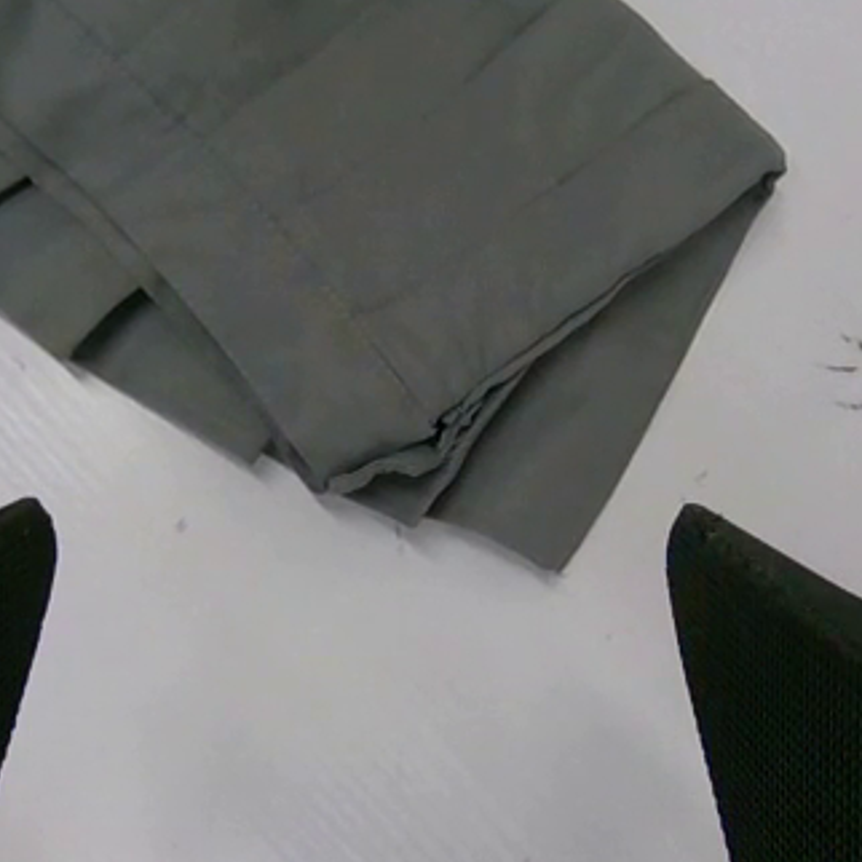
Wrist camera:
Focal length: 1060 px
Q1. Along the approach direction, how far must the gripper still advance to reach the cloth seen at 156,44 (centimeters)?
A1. 22.7 centimeters

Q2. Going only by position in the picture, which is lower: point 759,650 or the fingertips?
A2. point 759,650

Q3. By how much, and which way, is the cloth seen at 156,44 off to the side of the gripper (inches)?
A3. left: 3.0 inches

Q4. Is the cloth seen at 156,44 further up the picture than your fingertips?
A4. yes

